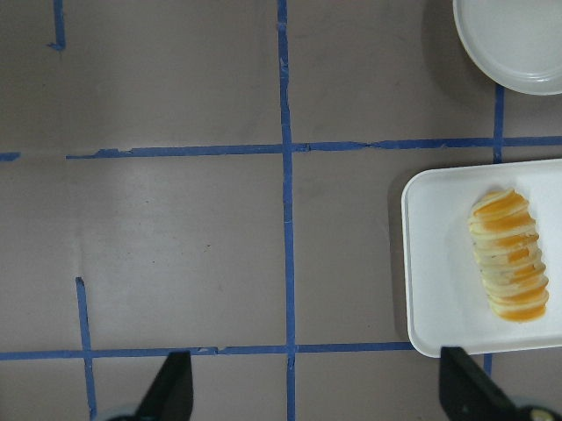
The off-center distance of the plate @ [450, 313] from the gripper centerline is 18.1 centimetres right.
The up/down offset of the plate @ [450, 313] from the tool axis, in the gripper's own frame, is 9.4 centimetres down.
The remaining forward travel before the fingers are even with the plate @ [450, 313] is 31.0 centimetres.
